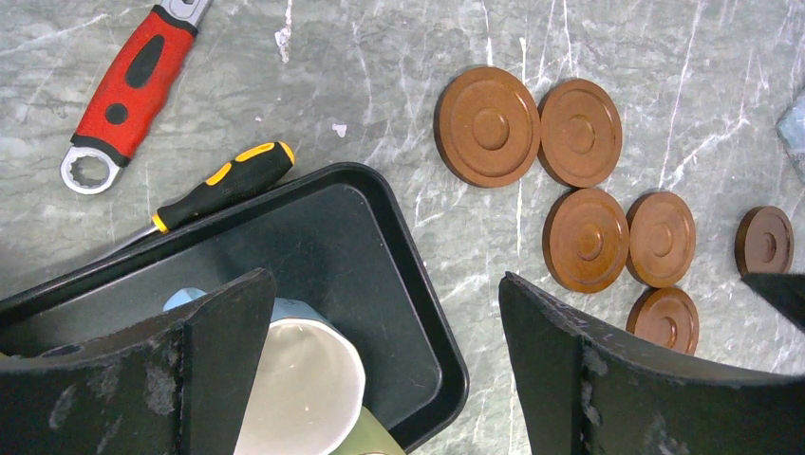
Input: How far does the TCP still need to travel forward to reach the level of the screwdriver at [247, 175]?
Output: 12.7 centimeters
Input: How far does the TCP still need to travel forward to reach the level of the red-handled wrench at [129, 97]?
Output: 15.4 centimeters
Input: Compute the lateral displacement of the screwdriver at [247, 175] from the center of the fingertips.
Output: 10.2 centimeters to the left
